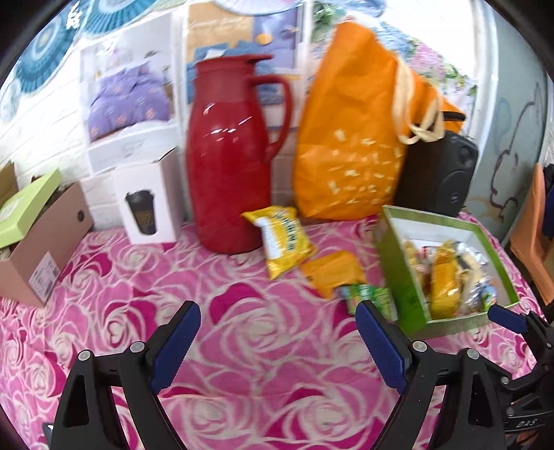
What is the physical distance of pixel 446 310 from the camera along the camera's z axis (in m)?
0.190

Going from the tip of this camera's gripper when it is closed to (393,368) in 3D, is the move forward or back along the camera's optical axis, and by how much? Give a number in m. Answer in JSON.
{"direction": "back", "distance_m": 0.066}

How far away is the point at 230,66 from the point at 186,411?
387 mm

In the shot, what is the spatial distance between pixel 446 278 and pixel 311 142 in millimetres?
254

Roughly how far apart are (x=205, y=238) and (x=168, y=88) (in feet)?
0.876

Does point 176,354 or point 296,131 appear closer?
point 176,354

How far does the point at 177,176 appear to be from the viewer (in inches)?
13.58

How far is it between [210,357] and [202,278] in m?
0.115

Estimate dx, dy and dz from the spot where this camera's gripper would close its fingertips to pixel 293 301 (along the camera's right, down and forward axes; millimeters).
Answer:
(20, 40, 135)

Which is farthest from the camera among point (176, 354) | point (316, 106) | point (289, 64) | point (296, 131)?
point (296, 131)

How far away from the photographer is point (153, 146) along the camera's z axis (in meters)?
0.312

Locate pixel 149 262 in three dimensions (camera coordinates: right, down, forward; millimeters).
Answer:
(-200, 31, 289)

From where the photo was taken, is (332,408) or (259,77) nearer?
(332,408)

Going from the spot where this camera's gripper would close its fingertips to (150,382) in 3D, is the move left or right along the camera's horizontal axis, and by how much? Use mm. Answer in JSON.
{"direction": "left", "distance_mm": 44}

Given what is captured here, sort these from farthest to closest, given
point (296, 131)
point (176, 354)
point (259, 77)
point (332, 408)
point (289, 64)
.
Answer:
1. point (296, 131)
2. point (289, 64)
3. point (259, 77)
4. point (332, 408)
5. point (176, 354)

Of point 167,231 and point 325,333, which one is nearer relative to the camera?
point 325,333

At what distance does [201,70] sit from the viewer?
0.188m

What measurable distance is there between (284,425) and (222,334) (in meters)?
0.124

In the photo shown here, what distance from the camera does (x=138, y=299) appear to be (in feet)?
0.782

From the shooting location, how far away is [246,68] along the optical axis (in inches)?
7.77

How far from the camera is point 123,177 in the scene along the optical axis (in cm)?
25.1

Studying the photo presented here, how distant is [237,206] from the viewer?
29.3 cm

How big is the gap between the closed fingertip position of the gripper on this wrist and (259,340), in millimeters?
121

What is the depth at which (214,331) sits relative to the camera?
0.739ft

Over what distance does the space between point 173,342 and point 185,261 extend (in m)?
0.243

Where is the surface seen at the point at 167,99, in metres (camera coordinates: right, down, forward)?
(-0.186, -0.240, 0.261)

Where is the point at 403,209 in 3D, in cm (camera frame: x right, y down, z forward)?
(21.5, -5.8, 31.7)
